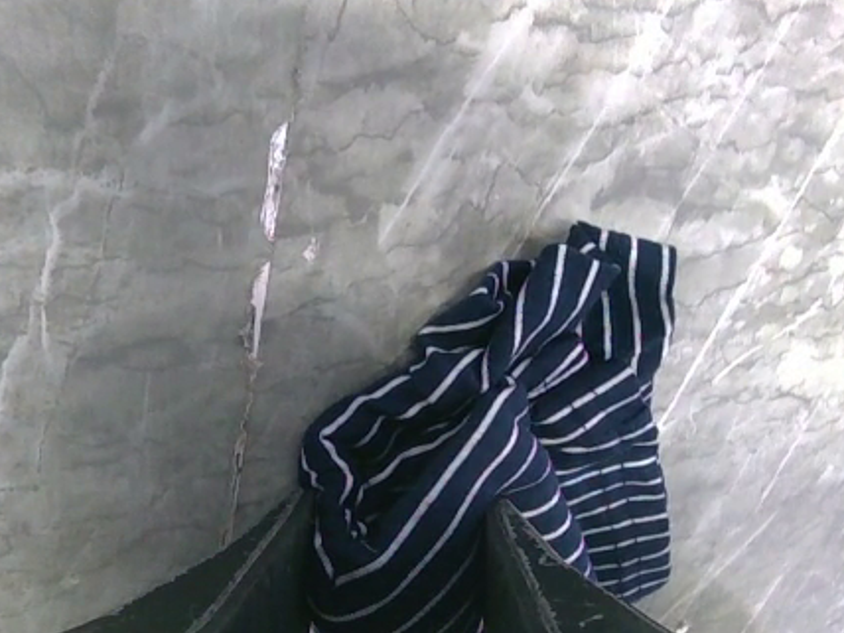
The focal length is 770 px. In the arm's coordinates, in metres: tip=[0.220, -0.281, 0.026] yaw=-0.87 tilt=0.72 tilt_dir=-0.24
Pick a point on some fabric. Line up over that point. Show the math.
Fabric: pixel (521, 401)
Where the gripper would land: (398, 512)
Error right in the picture ~ 0.026 m
Error up in the picture ~ 0.019 m
Picture right, in the arm's axes = (cos(yaw), sin(yaw)) = (cos(-0.87), sin(-0.87)) = (0.645, -0.764)
Picture up, in the arm's axes = (-sin(yaw), cos(yaw)) = (0.764, 0.645)
Move = error right * picture right + error up * picture up = 0.026 * (0.645, -0.764) + 0.019 * (0.764, 0.645) = (0.031, -0.008) m
Target = tip + move = (0.220, -0.281) + (0.031, -0.008) = (0.251, -0.289) m
Length of the move = sqrt(0.031**2 + (-0.008)**2) = 0.032 m
Lined up to begin with (within 0.02 m)? 0.032 >= 0.02, so no
